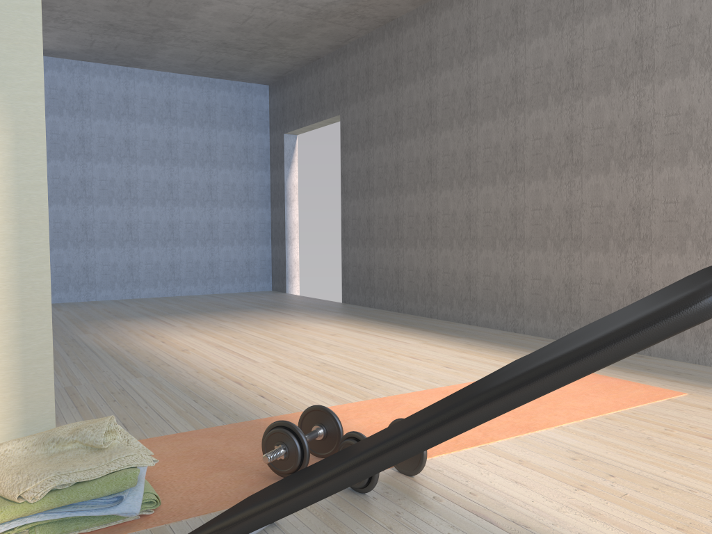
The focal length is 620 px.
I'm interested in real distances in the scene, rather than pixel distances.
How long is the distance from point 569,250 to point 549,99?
3.50ft

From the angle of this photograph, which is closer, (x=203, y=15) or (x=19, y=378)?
(x=19, y=378)

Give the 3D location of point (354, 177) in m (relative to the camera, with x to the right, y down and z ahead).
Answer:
(-0.02, -0.94, 6.51)

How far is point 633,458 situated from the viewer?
2.02 m

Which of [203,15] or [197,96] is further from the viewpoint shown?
[197,96]

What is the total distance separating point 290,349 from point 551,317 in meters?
1.83

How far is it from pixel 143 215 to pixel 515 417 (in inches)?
239

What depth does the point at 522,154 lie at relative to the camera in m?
4.51

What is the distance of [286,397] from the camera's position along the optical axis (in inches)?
111

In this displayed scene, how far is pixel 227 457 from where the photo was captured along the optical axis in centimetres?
206

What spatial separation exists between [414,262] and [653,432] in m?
3.48

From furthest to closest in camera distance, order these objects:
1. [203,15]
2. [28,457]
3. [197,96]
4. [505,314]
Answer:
[197,96] > [203,15] > [505,314] > [28,457]

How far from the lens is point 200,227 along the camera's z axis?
786 cm

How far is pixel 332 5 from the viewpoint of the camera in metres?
5.42

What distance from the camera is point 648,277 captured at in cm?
370

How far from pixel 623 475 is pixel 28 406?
2.03 meters

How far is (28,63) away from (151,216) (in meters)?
5.53

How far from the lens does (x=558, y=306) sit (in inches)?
168

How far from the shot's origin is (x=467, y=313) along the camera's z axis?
507cm

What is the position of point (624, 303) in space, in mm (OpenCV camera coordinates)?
(1670, 227, 3842)

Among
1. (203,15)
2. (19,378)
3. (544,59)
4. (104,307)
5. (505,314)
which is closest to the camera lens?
(19,378)

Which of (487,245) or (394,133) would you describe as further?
(394,133)

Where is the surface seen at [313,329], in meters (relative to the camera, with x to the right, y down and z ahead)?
(-0.33, 0.49, 4.90)
